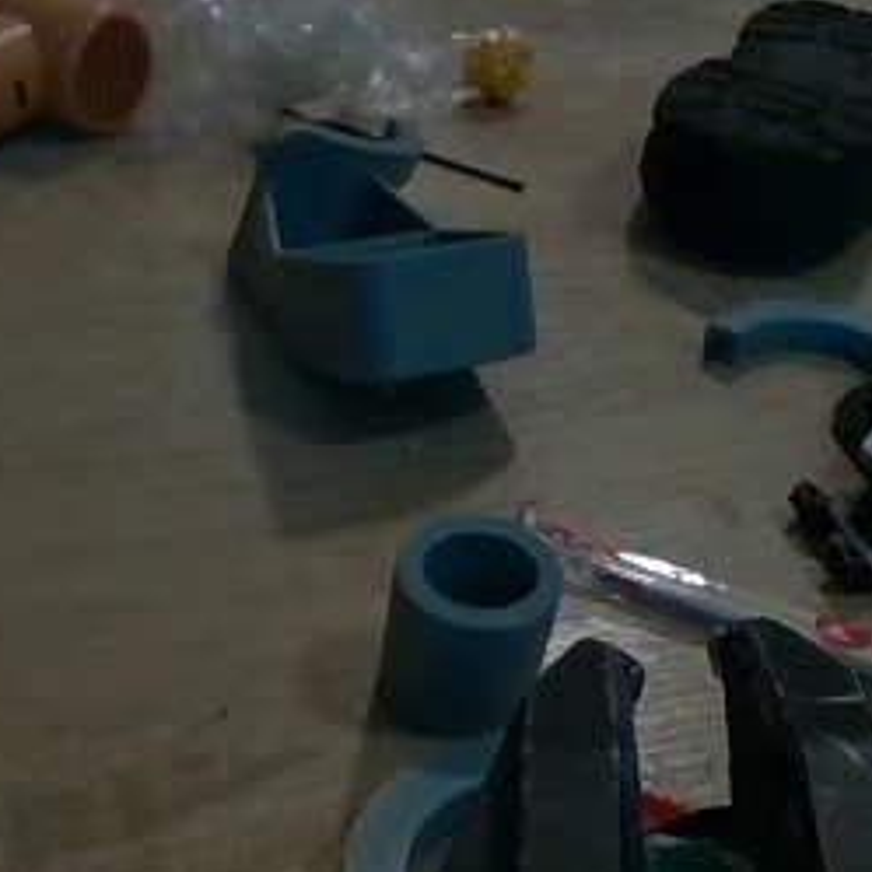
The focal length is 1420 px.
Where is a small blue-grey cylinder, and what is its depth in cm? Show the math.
Pixel: (474, 579)
Opposite edges: (454, 735), (487, 520)
Span in pixels = sqrt((487 - 454)**2 + (735 - 520)**2) = 218 px
Actual span ~ 3.6 cm
Distance = focal length * actual span / span in pixels = 1420 * 3.6 / 218 = 23.4 cm
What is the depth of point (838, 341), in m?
0.363
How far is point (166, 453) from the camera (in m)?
0.295
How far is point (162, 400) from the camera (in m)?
0.311
